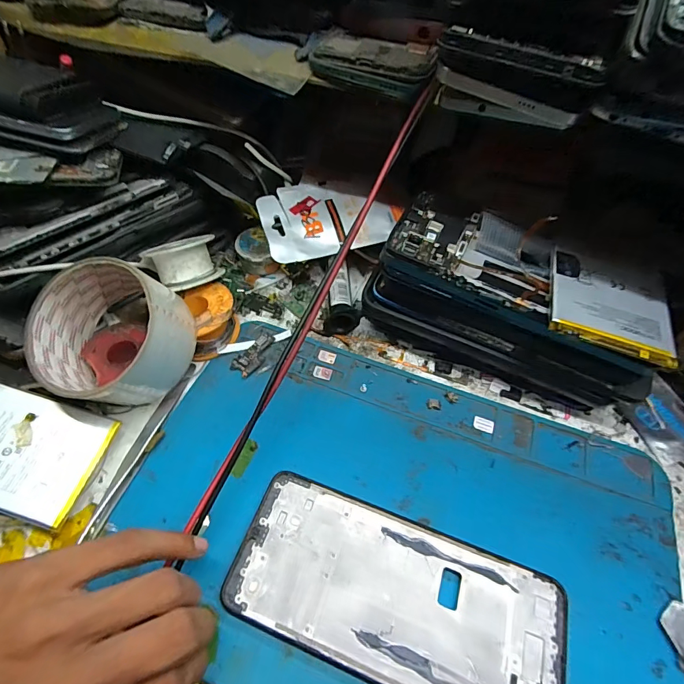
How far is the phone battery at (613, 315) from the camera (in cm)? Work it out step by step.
Endpoints: (554, 248), (677, 366)
True size ≈ 9.4 cm
Size in pixels = √((677 - 554)² + (366 - 248)²) = 170 px
Focal length ≈ 410 px
Distance from the camera = focal length × true size / size in pixels = 410 × 9.4 / 170 = 22.7 cm
